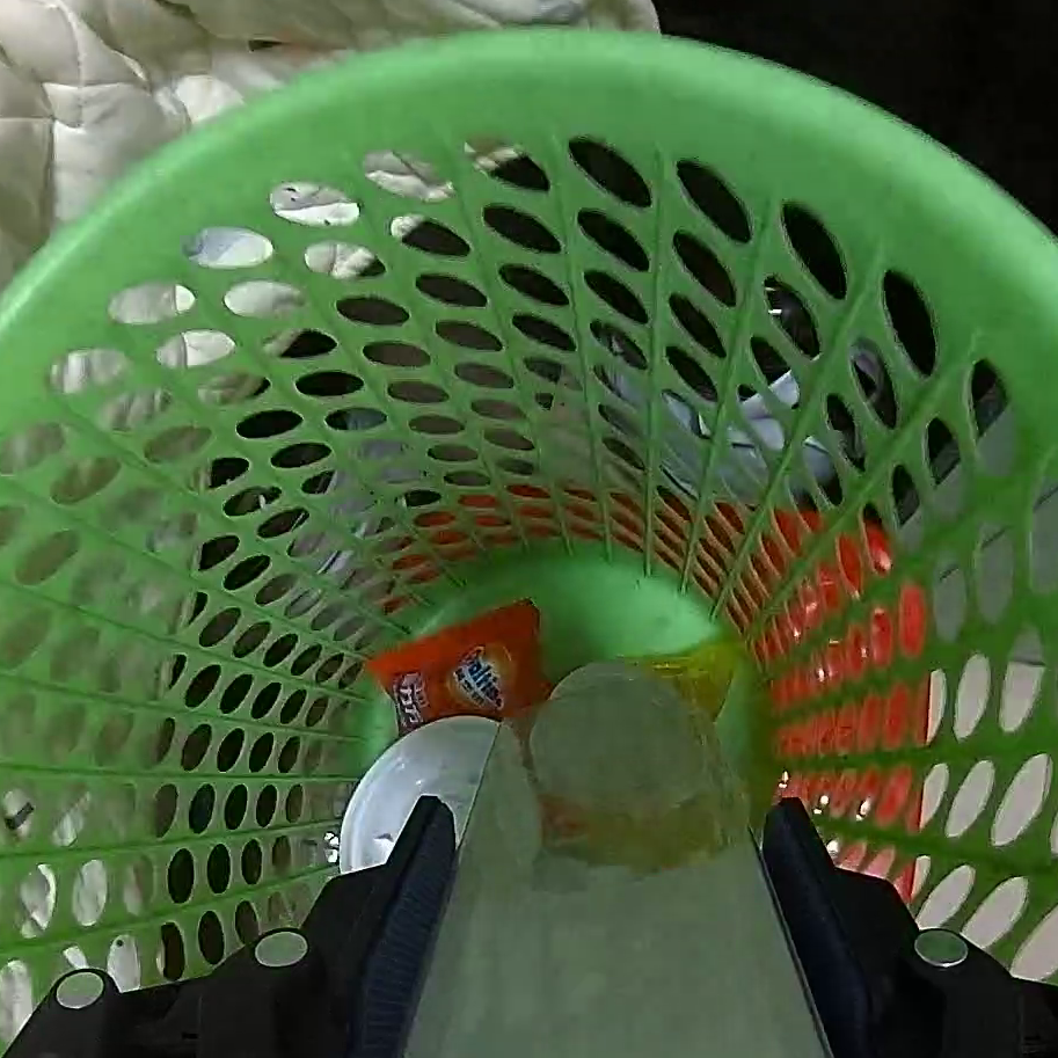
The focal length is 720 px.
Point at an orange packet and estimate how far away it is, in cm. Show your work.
Pixel: (480, 664)
Opposite edges: (447, 628), (480, 715)
Span in the image = √((480 − 447)² + (715 − 628)²) = 93 px
Physical span ≈ 3.9 cm
Distance from the camera = focal length × physical span ÷ span in the image = 720 × 3.9 ÷ 93 = 30.2 cm
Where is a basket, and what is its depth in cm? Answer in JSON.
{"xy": [641, 335], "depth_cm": 17.5}
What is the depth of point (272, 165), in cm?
11.9
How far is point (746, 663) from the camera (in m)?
0.306
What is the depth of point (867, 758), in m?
0.199
